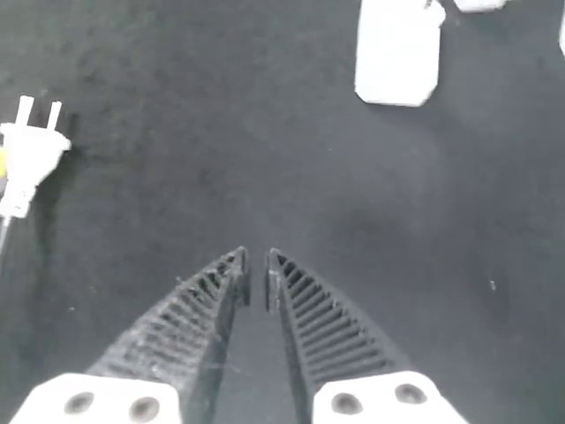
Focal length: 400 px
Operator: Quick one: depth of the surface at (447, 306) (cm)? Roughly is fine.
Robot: 17cm.
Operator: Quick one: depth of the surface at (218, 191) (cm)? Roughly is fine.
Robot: 18cm.
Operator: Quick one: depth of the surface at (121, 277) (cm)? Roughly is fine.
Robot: 17cm.
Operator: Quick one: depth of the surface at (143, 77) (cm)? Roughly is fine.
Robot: 18cm.
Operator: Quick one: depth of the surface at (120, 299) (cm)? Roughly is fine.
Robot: 17cm.
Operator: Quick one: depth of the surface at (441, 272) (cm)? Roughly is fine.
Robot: 17cm.
